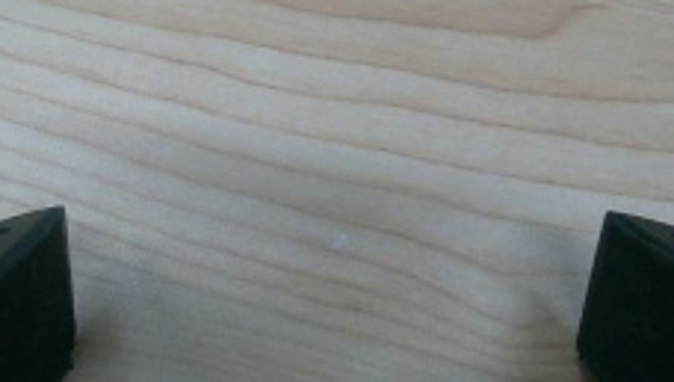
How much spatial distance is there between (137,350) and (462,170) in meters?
0.07

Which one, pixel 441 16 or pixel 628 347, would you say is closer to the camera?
pixel 628 347

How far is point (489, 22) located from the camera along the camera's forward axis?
0.14 metres

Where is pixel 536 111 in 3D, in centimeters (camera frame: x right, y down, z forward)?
(3.8, -1.5, 12.9)

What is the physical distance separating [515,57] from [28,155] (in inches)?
3.81

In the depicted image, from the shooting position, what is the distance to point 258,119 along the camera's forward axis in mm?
122

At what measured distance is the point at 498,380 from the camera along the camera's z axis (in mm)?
102

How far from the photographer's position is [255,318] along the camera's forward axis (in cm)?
10.3

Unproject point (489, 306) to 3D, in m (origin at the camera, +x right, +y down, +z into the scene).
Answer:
(0.024, 0.019, 0.108)

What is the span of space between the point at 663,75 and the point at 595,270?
6.4cm

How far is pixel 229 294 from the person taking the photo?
0.10 metres

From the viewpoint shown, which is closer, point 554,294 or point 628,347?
point 628,347

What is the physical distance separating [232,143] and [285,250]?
0.02 metres

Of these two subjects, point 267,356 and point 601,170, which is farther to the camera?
point 601,170

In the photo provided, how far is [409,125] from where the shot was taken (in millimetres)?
124

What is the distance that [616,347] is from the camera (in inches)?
3.41

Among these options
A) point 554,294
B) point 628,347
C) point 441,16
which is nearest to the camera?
point 628,347

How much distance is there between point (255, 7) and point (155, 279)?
0.207ft

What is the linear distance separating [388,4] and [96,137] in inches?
2.63

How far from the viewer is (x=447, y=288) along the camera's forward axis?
0.11 meters

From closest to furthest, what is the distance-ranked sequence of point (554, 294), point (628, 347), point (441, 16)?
point (628, 347)
point (554, 294)
point (441, 16)

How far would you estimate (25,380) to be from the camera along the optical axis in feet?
0.23

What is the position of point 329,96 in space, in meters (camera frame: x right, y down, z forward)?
(-0.002, -0.018, 0.126)
